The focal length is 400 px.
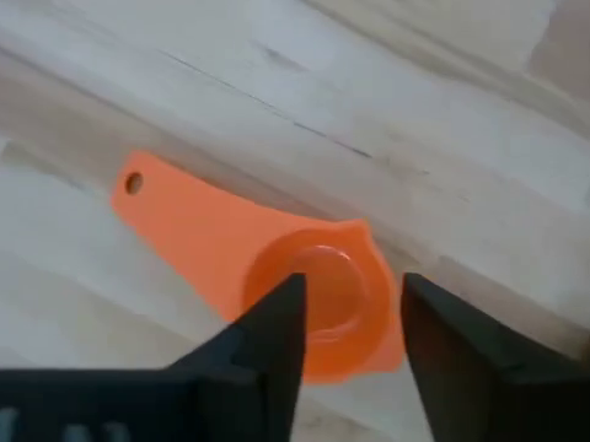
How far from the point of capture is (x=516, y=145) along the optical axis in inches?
6.80

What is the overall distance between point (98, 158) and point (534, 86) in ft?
0.645

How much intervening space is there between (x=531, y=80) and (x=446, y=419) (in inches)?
6.23

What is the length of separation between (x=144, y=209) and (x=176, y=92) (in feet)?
0.175

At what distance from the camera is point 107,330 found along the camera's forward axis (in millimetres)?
186

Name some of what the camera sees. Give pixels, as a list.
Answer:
- orange measuring cup [288, 265]

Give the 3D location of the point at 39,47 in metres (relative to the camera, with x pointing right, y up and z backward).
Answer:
(-0.112, 0.076, -0.181)

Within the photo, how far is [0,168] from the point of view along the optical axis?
7.26 inches

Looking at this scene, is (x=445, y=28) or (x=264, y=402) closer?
(x=264, y=402)

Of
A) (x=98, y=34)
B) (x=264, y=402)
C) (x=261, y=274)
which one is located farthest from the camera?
(x=98, y=34)

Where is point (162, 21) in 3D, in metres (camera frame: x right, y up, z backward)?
(-0.058, 0.087, -0.178)

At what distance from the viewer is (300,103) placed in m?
0.176

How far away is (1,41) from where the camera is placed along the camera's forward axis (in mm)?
181

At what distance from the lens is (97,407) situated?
36 millimetres

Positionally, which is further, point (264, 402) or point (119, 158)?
point (119, 158)

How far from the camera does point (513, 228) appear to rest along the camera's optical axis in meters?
0.175

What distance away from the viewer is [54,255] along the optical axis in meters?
0.185

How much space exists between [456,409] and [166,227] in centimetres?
13.0
